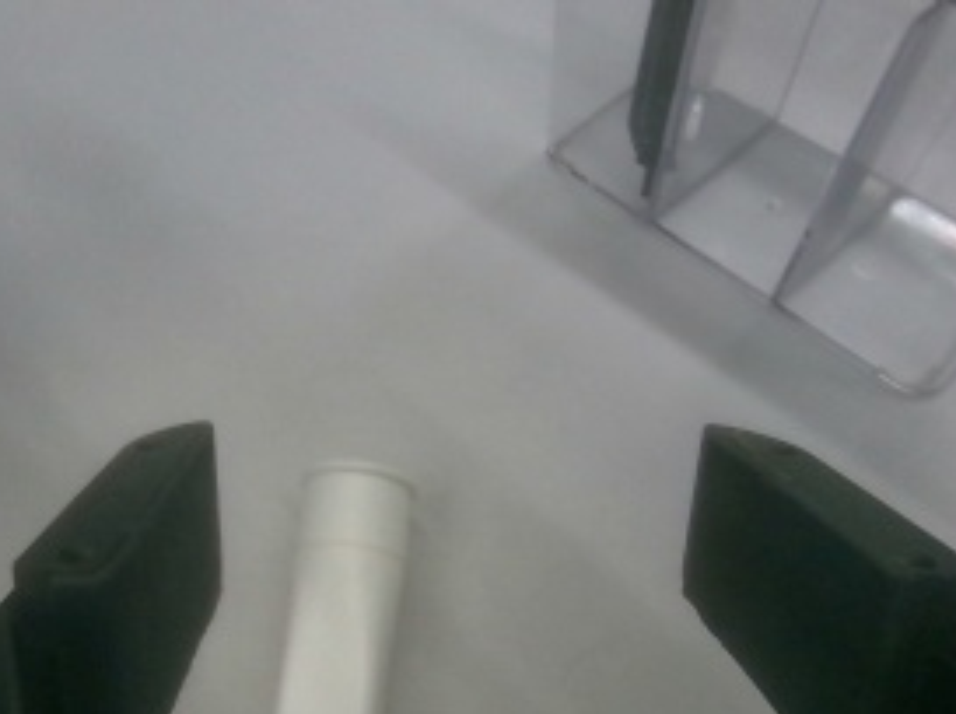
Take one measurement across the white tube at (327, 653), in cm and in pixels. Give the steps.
Physical span ≈ 2.0 cm
Opposite edges: (285, 648), (386, 662)
Span in the image = √((386 - 285)² + (662 - 648)²) = 102 px
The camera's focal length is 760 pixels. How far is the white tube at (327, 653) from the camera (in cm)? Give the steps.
Distance from the camera = focal length · physical span / span in the image = 760 · 2.0 / 102 = 14.9 cm
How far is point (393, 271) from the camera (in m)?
0.22
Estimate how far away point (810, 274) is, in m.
0.18
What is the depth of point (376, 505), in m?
0.16
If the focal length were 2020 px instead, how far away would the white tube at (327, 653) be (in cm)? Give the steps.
Distance from the camera = focal length · physical span / span in the image = 2020 · 2.0 / 102 = 39.6 cm
